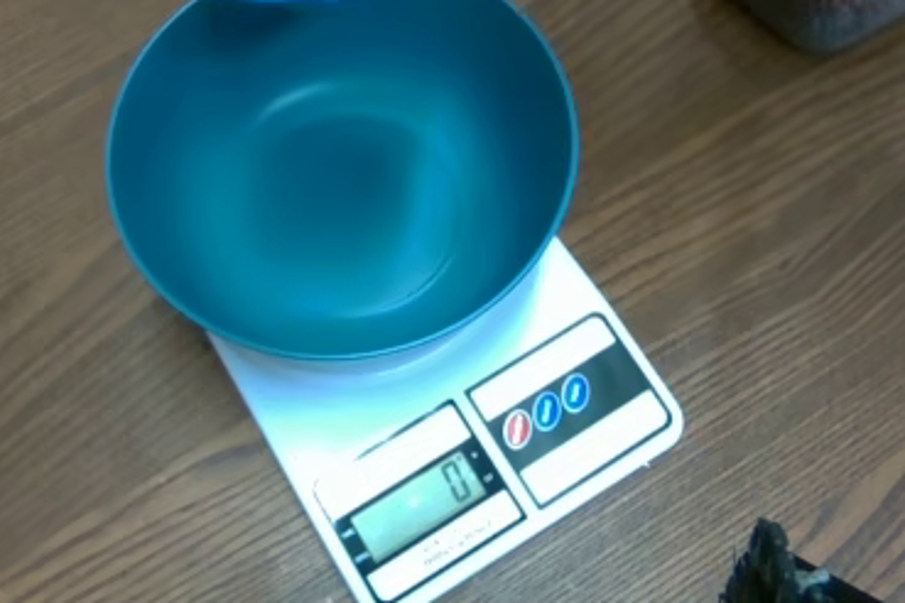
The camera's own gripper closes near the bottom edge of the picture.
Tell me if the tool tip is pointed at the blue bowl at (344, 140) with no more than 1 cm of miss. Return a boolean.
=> False
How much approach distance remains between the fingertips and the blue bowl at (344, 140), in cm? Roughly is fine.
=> Around 28 cm
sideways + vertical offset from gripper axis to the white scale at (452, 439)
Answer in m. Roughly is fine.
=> Right 0.04 m and down 0.12 m
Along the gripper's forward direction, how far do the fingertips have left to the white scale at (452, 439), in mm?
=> Around 195 mm
